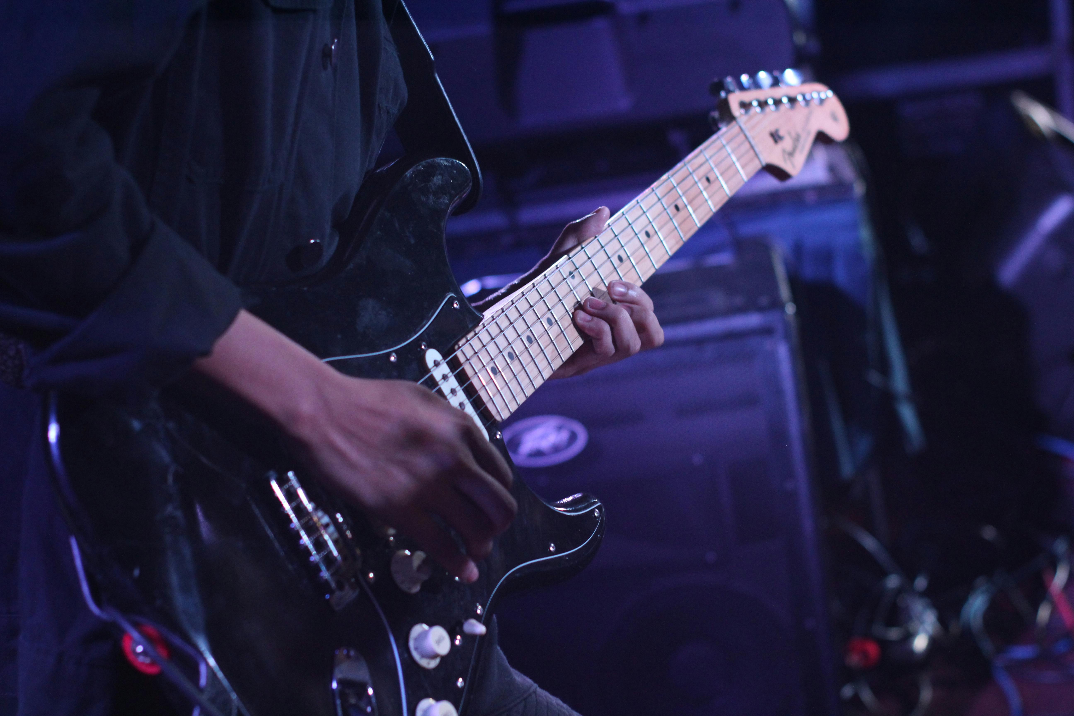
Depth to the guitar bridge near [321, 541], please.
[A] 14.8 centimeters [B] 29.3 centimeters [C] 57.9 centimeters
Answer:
[C]
